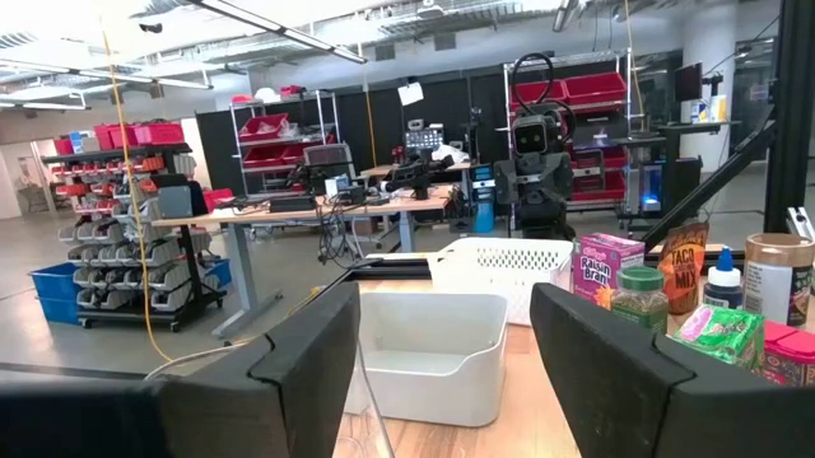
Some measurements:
> Sideways bump of the green packet at (722,331) with the gripper: trailing edge is left or right, camera view?
left
> If the photo were flipped vertically, which side would the pink cereal box at (606,253) be on, left or right?
right
